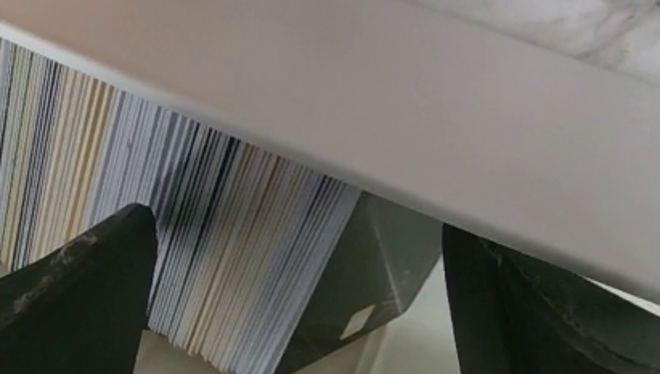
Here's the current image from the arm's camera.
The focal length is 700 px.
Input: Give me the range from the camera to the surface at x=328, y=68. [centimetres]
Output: 11.9
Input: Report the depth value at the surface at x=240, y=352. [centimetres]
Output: 16.7
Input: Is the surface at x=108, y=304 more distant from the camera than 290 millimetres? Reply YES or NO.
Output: NO
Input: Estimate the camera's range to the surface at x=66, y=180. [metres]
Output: 0.156
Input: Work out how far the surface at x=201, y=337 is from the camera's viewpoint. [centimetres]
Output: 16.9
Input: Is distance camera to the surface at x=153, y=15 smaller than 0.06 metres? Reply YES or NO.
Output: NO
